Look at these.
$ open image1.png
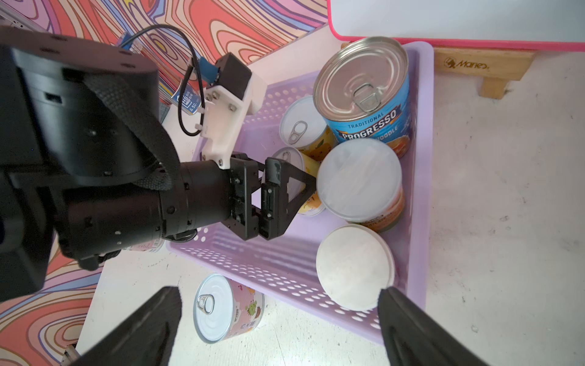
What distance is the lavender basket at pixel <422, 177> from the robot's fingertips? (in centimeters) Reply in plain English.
The separation between the fingertips and the lavender basket at pixel <422, 177> measures 14.5cm.
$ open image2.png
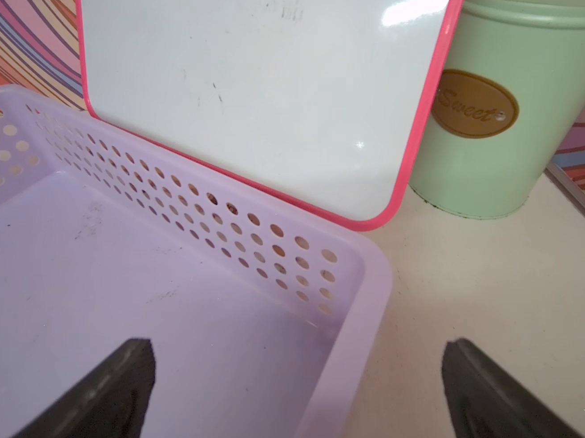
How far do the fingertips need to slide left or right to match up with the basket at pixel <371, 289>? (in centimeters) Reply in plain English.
The left/right displacement of the basket at pixel <371, 289> relative to the tool tip is 2.6cm right.
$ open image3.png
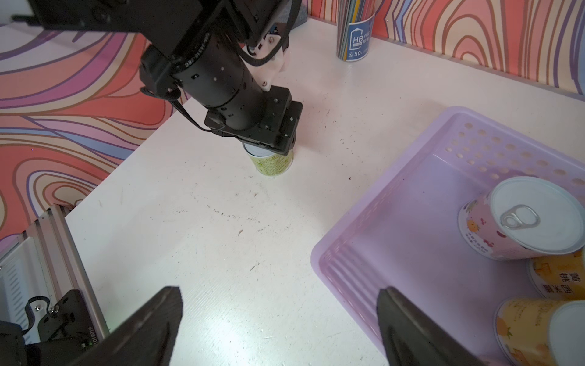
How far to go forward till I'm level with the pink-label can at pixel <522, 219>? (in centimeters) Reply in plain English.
Counting only the direction the gripper points, the pink-label can at pixel <522, 219> is ahead of the jaw tips by 11.2cm.
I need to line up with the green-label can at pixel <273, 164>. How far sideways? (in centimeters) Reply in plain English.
Lining my fingers up with the green-label can at pixel <273, 164> takes a sideways move of 1.7cm left.
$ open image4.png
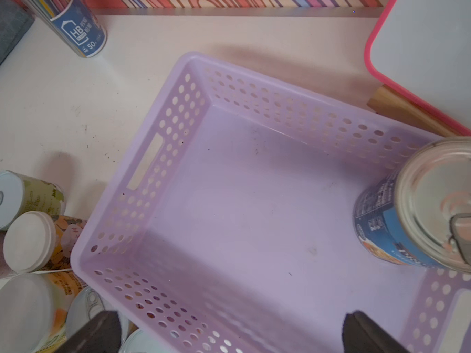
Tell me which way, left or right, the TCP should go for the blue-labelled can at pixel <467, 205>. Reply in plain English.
For alignment with the blue-labelled can at pixel <467, 205>, the direction of travel is right.
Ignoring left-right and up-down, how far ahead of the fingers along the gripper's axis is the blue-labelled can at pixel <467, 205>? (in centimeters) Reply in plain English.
The fingertips would draw even with the blue-labelled can at pixel <467, 205> after a forward move of 7.3cm.
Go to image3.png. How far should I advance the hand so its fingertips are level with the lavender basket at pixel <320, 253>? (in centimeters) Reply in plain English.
The remaining forward travel before the fingers are even with the lavender basket at pixel <320, 253> is 9.9cm.
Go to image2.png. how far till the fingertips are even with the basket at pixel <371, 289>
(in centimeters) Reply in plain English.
Measured along the approach axis, the fingertips are short of the basket at pixel <371, 289> by 2.7cm.
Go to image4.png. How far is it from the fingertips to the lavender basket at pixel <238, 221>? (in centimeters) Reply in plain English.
From the fingertips, the distance to the lavender basket at pixel <238, 221> comes to 20.2cm.
